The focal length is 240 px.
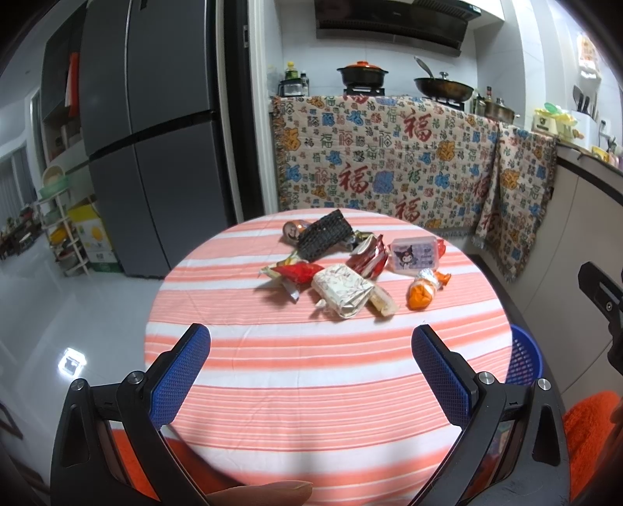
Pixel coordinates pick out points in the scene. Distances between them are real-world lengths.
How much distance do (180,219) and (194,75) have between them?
2.083 feet

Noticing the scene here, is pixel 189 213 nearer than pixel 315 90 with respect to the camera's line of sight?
Yes

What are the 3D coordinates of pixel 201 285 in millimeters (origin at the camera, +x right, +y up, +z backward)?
(-197, -61, -414)

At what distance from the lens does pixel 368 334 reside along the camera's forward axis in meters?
0.318

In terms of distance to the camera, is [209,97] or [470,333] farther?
[209,97]

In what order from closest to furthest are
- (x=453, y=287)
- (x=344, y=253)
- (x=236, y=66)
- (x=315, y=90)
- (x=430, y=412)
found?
(x=430, y=412), (x=453, y=287), (x=344, y=253), (x=236, y=66), (x=315, y=90)

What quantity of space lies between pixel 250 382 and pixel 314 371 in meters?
0.081

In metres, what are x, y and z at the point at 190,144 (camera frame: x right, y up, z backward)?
(-0.465, 0.430, -0.800)

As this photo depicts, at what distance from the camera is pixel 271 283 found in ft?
1.390

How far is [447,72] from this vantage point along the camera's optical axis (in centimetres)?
99.9

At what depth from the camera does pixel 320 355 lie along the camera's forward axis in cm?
29.3

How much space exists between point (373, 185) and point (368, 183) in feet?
0.083

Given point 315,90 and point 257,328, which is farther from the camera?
point 315,90

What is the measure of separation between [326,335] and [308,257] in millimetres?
190

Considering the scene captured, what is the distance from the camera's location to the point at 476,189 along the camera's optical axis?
878 millimetres

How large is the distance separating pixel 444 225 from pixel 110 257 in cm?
199.9

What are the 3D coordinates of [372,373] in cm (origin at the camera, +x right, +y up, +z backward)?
(8.0, -15.0, -26.5)

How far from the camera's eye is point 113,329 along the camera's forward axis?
957 mm

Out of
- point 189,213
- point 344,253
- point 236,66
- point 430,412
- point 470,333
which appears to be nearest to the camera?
point 430,412

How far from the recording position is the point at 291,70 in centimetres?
109.0

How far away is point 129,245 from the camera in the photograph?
1084mm

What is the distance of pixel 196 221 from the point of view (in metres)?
0.995

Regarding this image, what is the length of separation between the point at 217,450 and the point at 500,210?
1213 mm
